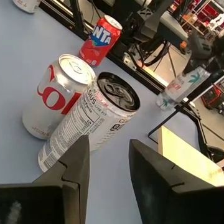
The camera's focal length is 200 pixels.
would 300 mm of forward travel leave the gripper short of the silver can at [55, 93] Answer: No.
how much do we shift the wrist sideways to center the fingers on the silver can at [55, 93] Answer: 58 mm to the left.
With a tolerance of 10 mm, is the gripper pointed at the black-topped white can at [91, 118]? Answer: No.
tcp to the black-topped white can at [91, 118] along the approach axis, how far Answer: 92 mm.
